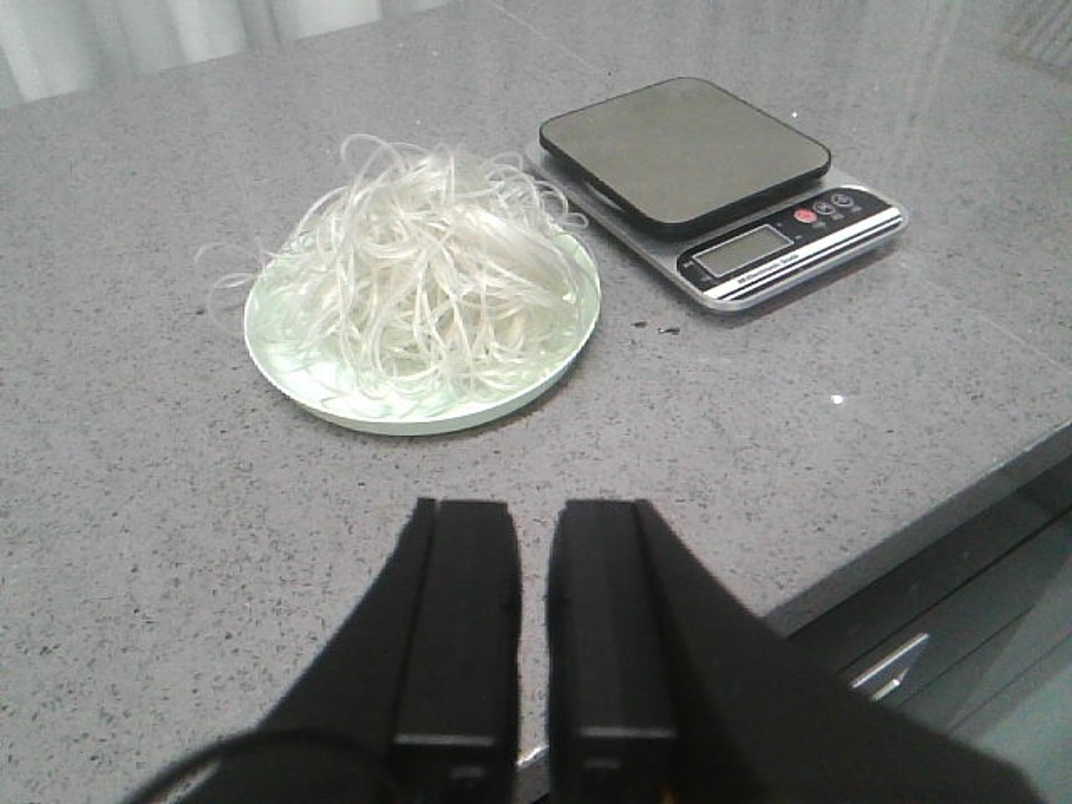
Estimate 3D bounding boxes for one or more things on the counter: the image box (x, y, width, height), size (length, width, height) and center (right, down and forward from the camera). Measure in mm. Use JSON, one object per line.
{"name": "white plate", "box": [245, 234, 355, 202], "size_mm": [169, 70, 22], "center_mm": [-56, -8, 392]}

